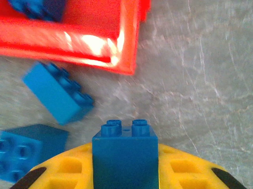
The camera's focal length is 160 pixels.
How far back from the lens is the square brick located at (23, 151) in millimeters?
Maybe 101mm.

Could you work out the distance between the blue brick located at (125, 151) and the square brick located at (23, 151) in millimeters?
It's about 75mm.

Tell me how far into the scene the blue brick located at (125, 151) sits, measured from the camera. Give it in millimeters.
The depth is 72mm.

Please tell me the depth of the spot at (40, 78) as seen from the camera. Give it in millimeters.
Approximately 113mm.

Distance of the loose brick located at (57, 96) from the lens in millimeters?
110mm.

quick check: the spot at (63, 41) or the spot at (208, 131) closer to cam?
It's the spot at (63, 41).

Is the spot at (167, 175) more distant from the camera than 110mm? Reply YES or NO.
NO

